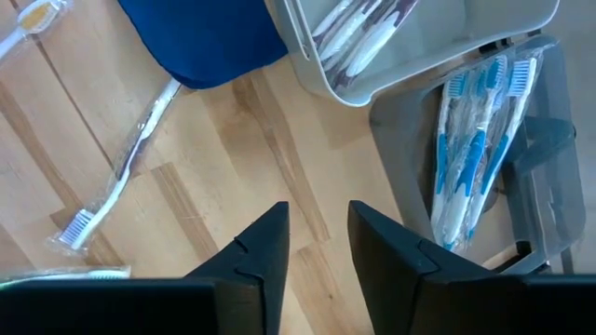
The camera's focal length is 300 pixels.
- Give me the in-plane correction for aiming the gripper at the blue-and-white toothbrush at (524, 66). In centimeters, please. Count right and up as positive.
= [17.0, 4.5]
- Would the gripper have to move left or right to meet the blue toothbrush at (453, 89)?
= right
- Should the hand be moved left or right to match up with the grey bin at (533, 222)?
= right
- What's the approach-axis offset to the blue toothbrush at (453, 89) from the fingertips? In centimeters, please.
= 20.0
